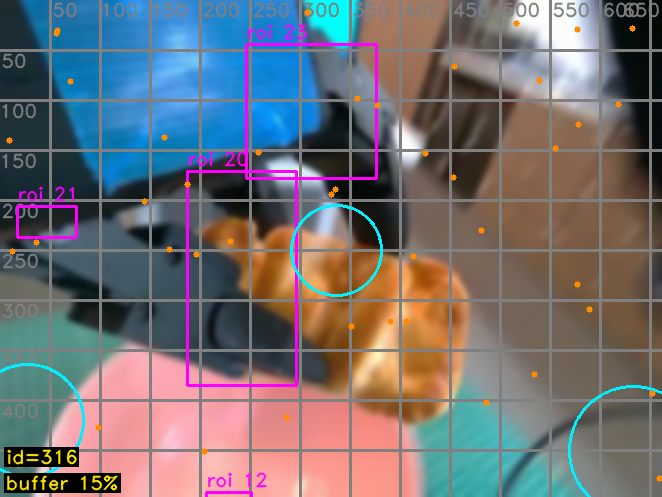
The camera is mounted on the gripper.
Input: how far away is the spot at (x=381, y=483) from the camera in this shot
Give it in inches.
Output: That's 9.9 inches.
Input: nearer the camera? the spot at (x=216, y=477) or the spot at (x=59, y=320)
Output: The nearer one is the spot at (x=216, y=477).
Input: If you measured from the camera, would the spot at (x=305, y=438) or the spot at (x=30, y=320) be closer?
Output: The spot at (x=305, y=438) is closer to the camera.
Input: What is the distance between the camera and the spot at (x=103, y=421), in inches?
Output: Maybe 8.9 inches.
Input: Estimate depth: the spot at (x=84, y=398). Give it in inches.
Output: Estimated at 8.4 inches.
